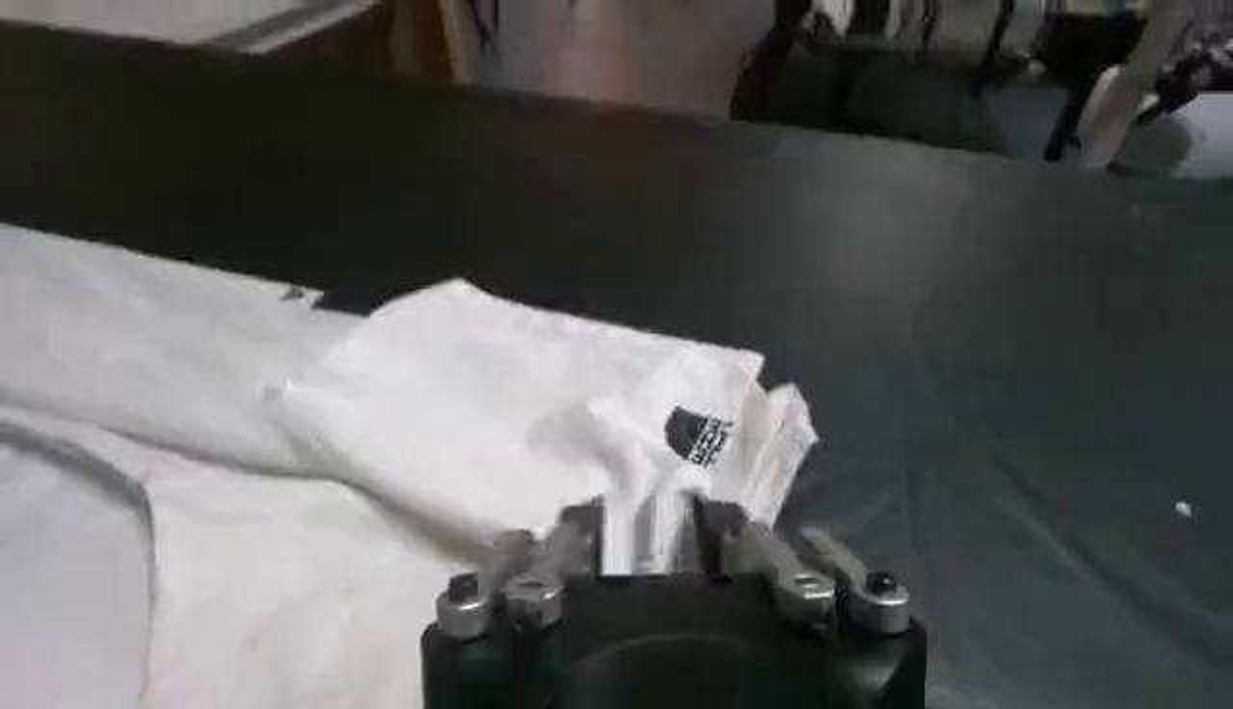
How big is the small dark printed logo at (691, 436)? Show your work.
Real size ≈ 2.4 cm
Edge pixels: (666, 429), (723, 445)
Apparent size = √((723 − 666)² + (445 − 429)²) = 59 px
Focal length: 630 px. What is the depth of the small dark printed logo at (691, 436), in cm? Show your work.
Distance from the camera = focal length × real size / apparent size = 630 × 2.4 / 59 = 25.6 cm
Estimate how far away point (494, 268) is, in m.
0.38
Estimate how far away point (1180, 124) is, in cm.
204.2
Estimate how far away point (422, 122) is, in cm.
55.1
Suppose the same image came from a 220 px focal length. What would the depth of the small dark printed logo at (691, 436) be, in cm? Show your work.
Distance from the camera = focal length × real size / apparent size = 220 × 2.4 / 59 = 8.9 cm
